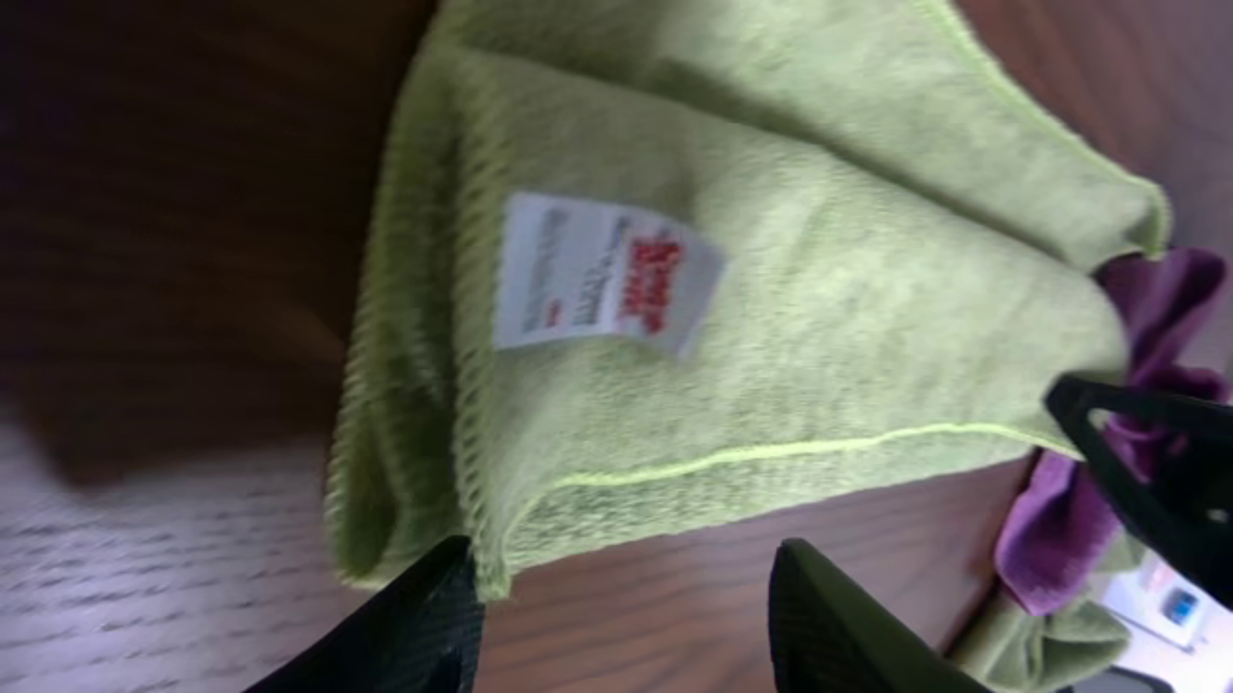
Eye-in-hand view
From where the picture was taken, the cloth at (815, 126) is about 14.5 centimetres away.
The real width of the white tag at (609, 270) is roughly 2.3 centimetres.
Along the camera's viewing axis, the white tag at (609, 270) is 10.6 centimetres out.
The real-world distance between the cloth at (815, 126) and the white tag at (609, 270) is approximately 7.3 centimetres.
